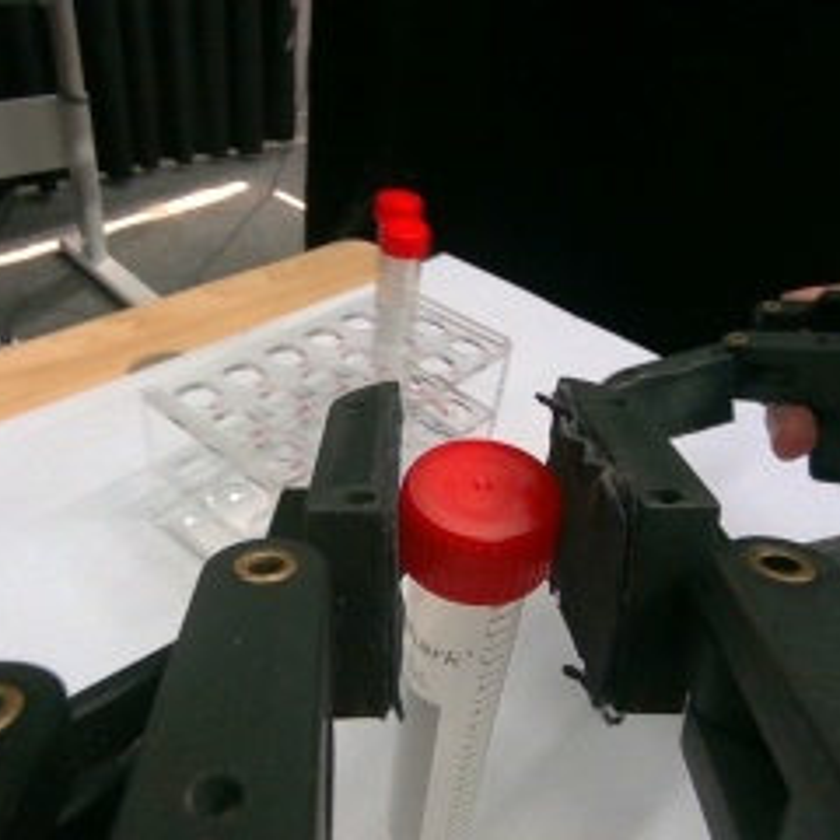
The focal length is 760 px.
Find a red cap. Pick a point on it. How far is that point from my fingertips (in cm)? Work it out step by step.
Where the fingertips would meet: pixel (470, 471), depth ~ 11.4 cm
Red cap: pixel (481, 495), depth ~ 9.5 cm
Ahead = object depth - fingertip depth = 9.5 - 11.4 = -1.9 cm
Right of the fingertips ~ 0.0 cm
Down from the fingertips ~ 0.2 cm
Total distance = sqrt(ahead**2 + right**2 + down**2) = sqrt((-1.9)**2 + 0.0**2 + 0.2**2) = 1.9 cm
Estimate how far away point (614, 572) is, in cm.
7.7
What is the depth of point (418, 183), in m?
1.485
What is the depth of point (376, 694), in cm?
7.9
